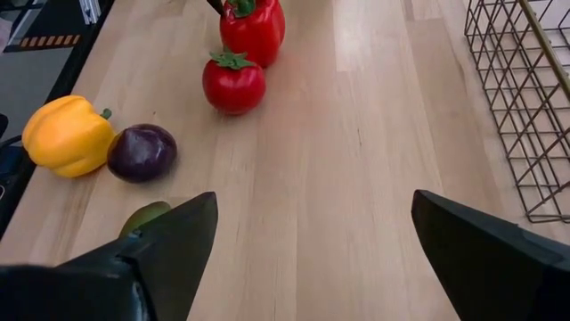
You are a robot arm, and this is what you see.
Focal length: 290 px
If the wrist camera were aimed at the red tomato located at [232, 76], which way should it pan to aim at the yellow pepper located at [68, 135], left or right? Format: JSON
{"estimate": "left"}
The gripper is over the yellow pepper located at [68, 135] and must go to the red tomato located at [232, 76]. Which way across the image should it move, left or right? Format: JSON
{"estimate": "right"}
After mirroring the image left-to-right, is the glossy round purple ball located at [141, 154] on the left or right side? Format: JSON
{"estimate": "right"}
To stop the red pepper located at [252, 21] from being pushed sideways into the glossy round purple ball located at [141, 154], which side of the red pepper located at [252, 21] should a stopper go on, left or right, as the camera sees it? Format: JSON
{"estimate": "left"}
